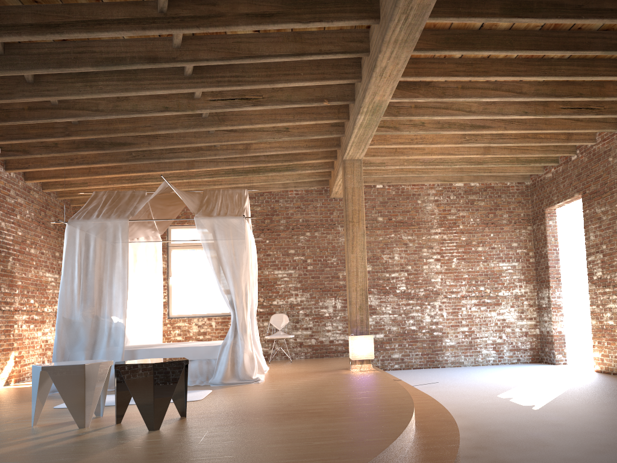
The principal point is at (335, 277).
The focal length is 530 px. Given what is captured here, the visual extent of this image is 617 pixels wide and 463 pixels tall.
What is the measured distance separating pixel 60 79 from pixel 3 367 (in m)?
4.26

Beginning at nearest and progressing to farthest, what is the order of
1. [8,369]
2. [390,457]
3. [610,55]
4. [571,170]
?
[390,457] → [610,55] → [8,369] → [571,170]

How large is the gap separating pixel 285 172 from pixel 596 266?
543 cm

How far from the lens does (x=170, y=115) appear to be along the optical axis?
6817mm

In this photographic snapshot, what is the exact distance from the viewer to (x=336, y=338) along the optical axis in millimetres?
10346

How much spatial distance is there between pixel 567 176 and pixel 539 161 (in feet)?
1.86

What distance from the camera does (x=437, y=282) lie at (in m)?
10.6

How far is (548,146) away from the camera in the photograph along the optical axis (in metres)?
9.11

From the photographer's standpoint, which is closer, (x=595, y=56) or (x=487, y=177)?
(x=595, y=56)

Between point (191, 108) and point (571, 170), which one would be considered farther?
point (571, 170)

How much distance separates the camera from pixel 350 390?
5565 mm

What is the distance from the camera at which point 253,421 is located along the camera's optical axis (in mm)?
4043

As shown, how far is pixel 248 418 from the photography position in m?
4.20

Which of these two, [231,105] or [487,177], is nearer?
[231,105]

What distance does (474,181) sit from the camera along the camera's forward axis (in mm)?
10794

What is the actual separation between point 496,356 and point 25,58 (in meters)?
9.07

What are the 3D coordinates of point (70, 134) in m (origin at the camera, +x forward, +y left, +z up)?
(6.69, 3.33, 1.80)

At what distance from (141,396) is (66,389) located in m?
0.67

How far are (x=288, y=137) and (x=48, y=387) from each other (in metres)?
4.58

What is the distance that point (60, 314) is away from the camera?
645 centimetres

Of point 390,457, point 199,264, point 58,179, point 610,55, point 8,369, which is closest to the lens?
point 390,457

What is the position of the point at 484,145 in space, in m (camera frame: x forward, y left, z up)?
(8.44, -2.37, 2.09)

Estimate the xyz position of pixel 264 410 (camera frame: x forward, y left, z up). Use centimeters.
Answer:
(451, 60, -113)
